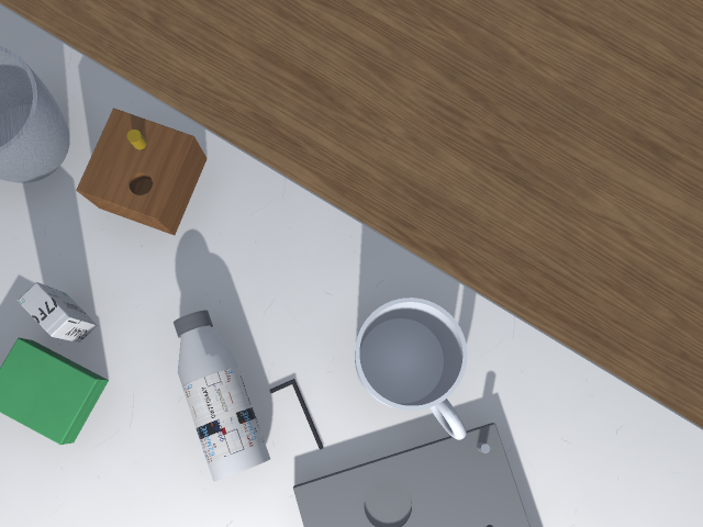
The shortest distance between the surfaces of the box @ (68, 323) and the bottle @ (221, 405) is 2.8 in.
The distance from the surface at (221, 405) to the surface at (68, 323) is 5.4 in.
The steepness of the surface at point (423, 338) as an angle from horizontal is 0 deg.
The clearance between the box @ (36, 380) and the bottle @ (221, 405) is 2.5 in.
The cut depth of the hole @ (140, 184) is 0.6 in.
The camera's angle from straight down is 11 deg.
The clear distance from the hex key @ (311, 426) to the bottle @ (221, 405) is 0.8 in.
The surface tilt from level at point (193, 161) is 90 deg.
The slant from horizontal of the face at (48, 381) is 0 deg.
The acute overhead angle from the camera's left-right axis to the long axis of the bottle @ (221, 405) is 69 deg.
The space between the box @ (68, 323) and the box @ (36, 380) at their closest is 0.6 in.
